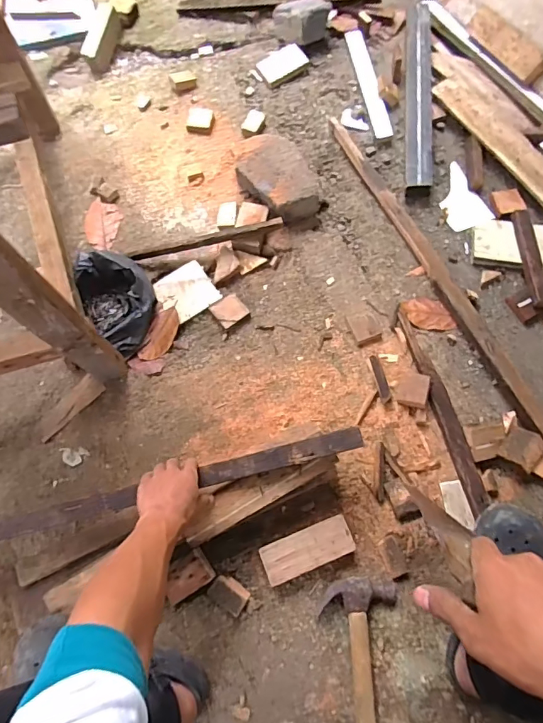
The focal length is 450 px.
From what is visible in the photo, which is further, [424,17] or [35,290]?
[424,17]

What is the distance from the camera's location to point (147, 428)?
846mm

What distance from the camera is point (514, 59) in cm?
100.6

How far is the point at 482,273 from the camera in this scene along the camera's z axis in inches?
35.96

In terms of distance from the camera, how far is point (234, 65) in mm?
1158

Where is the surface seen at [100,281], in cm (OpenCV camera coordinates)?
(-34.4, -16.1, 91.3)

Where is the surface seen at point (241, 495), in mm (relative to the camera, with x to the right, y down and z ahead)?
(-47, 209, 707)

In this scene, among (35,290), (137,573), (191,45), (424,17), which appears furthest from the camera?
(191,45)

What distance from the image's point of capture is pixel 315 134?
1.078 m

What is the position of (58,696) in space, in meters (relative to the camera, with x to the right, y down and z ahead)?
(-0.128, 0.202, 0.274)

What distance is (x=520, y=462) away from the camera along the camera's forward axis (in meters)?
0.758

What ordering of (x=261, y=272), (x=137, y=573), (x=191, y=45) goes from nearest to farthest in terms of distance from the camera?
(x=137, y=573) < (x=261, y=272) < (x=191, y=45)

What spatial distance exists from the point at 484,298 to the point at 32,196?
91.6 cm

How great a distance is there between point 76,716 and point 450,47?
139.0cm

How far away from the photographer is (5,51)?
909 mm

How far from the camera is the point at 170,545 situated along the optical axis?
500 millimetres

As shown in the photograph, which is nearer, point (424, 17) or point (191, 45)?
point (424, 17)

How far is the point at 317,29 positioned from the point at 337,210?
50.1cm

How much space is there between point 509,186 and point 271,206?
0.516 meters

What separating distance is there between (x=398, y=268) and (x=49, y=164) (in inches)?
32.91

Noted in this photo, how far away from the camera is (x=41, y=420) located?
0.864 m

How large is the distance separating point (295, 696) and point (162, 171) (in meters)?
1.051

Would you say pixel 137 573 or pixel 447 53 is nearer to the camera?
pixel 137 573
